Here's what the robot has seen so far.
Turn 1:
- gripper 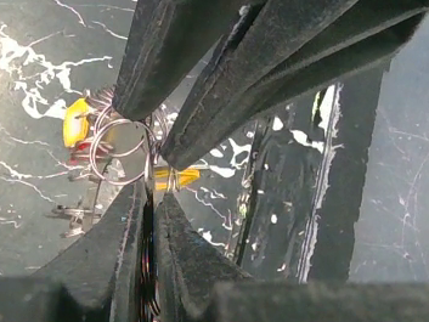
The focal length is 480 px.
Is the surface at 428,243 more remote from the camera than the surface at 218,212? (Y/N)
Y
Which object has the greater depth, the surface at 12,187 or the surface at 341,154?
the surface at 341,154
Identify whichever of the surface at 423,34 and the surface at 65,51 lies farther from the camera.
the surface at 423,34
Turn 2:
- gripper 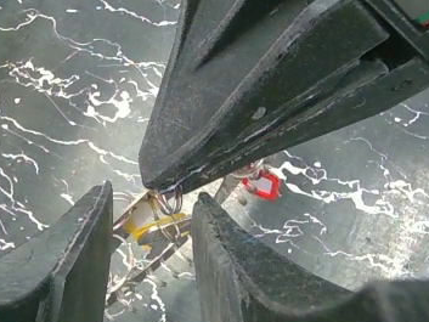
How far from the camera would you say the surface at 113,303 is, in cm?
37.6 cm
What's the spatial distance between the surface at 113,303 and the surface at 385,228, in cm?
21.8 cm
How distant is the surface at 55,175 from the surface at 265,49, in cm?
32.7 cm
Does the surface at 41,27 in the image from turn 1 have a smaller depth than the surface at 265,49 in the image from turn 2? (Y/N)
N
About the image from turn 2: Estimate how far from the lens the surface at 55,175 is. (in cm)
40.5 cm
